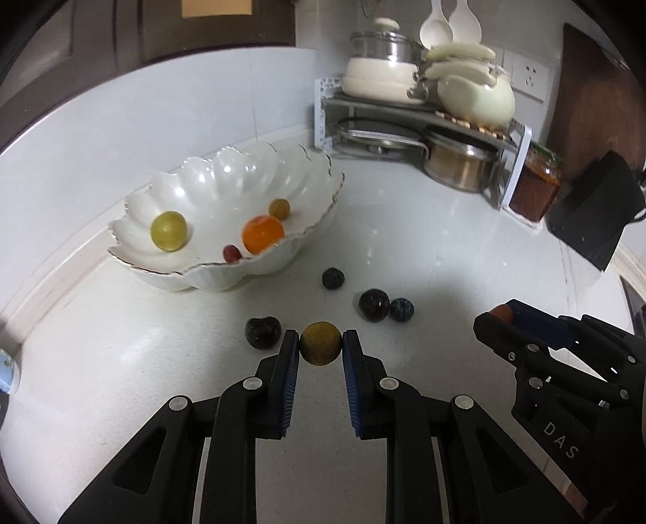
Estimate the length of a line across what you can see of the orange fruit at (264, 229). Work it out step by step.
True span ≈ 4.4 cm
Edges: (243, 244), (279, 220)
Span in pixels = √((279 - 243)² + (244 - 220)²) = 43 px
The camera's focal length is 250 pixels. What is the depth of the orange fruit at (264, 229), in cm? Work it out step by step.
Distance = focal length · true span / span in pixels = 250 · 4.4 / 43 = 25.6 cm
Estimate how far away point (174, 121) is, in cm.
28.0
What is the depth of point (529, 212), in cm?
33.2
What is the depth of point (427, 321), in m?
0.21
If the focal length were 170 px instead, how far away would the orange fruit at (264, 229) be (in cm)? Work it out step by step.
Distance = focal length · true span / span in pixels = 170 · 4.4 / 43 = 17.4 cm
